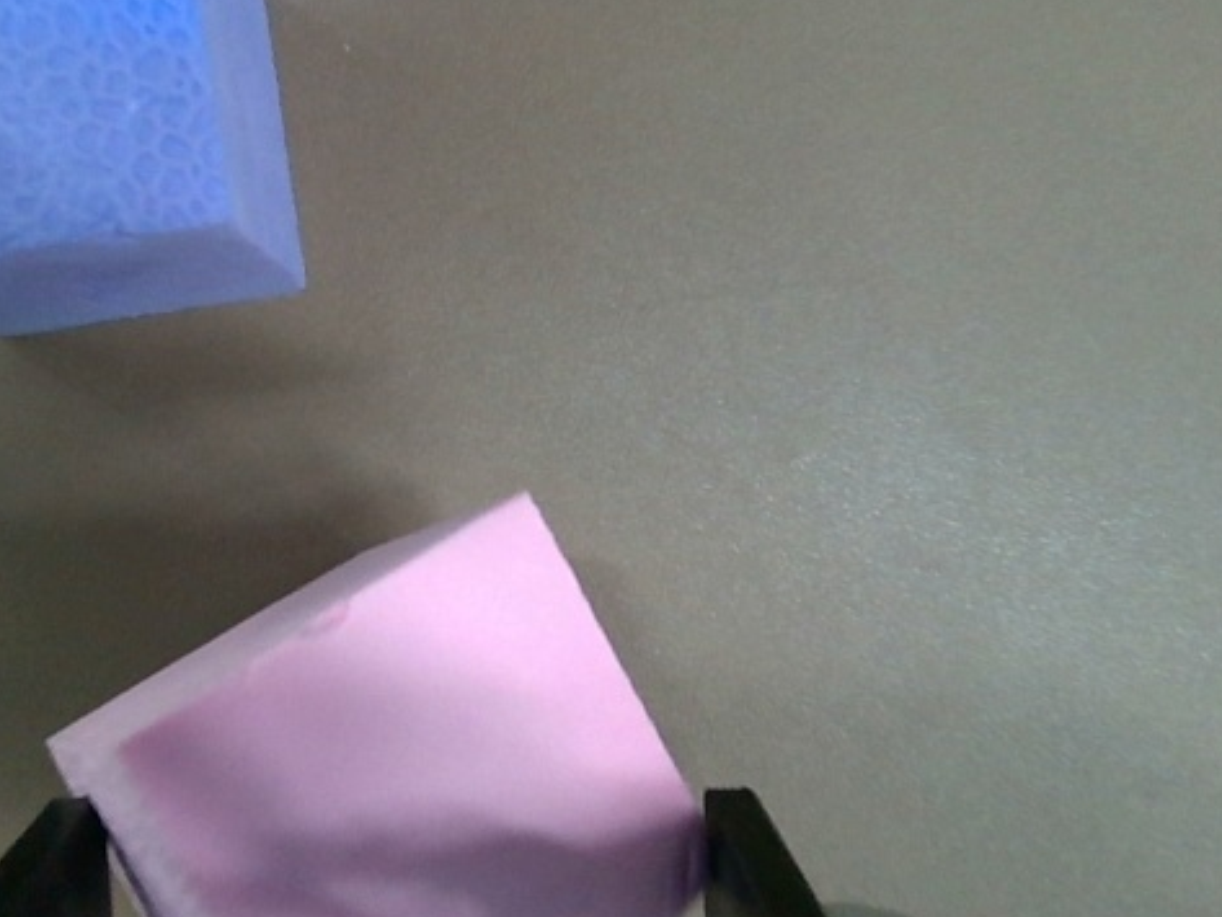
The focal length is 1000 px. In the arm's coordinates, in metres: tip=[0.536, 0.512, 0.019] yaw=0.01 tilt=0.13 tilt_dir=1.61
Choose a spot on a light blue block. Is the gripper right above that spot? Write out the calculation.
Light blue block: at (19, 102)
Spot straight below the gripper: (410, 804)
Error right in the image ≈ -0.045 m
Error up in the image ≈ 0.101 m
Image right, in the arm's axes = (cos(yaw), sin(yaw)) = (cos(0.01), sin(0.01)) = (1.000, 0.010)
Image up, in the arm's axes = (-sin(yaw), cos(yaw)) = (-0.010, 1.000)
Move = error right × image right + error up × image up = -0.045 × (1.000, 0.010) + 0.101 × (-0.010, 1.000) = (-0.046, 0.101) m
Goal = tip + move = (0.536, 0.512) + (-0.046, 0.101) = (0.490, 0.613) m
Length of the move = √((-0.046)² + 0.101²) = 0.111 m
Lined up (within 0.02 m)? 0.111 ≥ 0.02, so no
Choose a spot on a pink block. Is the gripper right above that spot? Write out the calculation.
Pink block: at (404, 817)
Spot straight below the gripper: (410, 804)
Error right in the image ≈ 0.002 m
Error up in the image ≈ 0.011 m
Image right, in the arm's axes = (cos(yaw), sin(yaw)) = (cos(0.01), sin(0.01)) = (1.000, 0.010)
Image up, in the arm's axes = (-sin(yaw), cos(yaw)) = (-0.010, 1.000)
Move = error right × image right + error up × image up = 0.002 × (1.000, 0.010) + 0.011 × (-0.010, 1.000) = (0.002, 0.011) m
Goal = tip + move = (0.536, 0.512) + (0.002, 0.011) = (0.538, 0.523) m
Length of the move = √(0.002² + 0.011²) = 0.011 m
Lined up (within 0.02 m)? 0.011 < 0.02, so yes
